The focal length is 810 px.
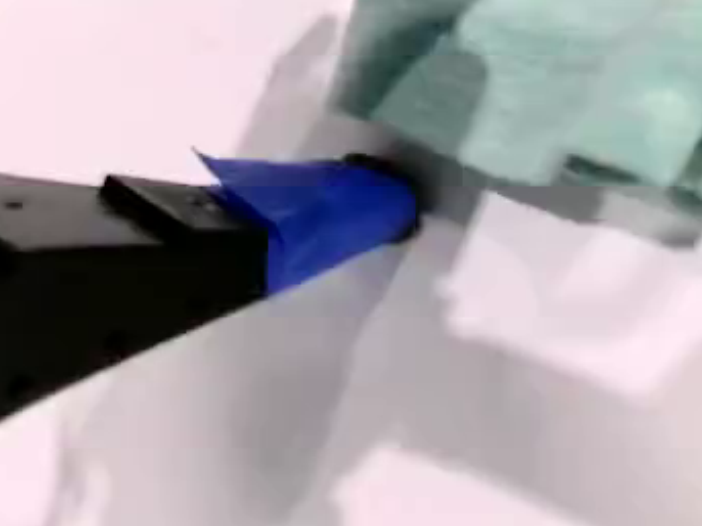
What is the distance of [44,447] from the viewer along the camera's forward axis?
0.459 feet

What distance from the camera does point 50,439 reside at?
139 millimetres

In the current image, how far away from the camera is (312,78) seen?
97mm

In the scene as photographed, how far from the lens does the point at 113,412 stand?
12.7 centimetres

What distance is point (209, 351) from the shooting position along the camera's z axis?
0.112m
